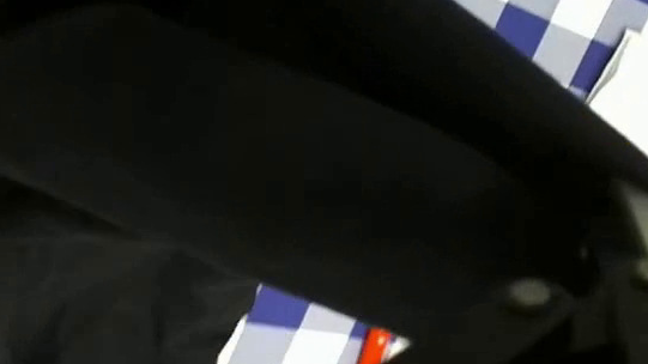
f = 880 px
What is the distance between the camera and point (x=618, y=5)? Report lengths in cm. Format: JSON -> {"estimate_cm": 65.1}
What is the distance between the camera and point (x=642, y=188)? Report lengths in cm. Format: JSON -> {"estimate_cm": 15.6}
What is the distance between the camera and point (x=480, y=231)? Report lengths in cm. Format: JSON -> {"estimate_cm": 17.3}
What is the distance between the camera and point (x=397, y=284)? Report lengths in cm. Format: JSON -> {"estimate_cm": 17.6}
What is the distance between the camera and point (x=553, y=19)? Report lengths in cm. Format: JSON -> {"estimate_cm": 63.8}
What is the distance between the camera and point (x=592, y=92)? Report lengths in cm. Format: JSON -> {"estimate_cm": 67.4}
